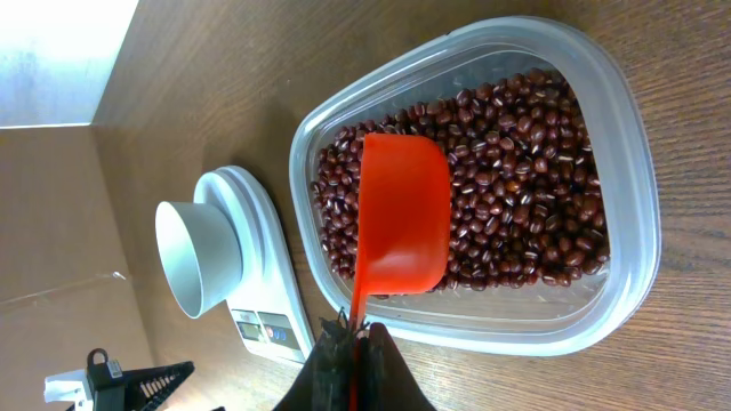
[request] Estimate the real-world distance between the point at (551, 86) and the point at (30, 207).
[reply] 1.206 metres
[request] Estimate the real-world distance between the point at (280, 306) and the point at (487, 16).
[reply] 0.301 metres
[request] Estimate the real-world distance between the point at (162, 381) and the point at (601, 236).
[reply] 0.489 metres
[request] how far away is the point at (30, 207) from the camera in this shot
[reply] 0.929 metres
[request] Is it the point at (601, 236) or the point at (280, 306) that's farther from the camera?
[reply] The point at (280, 306)
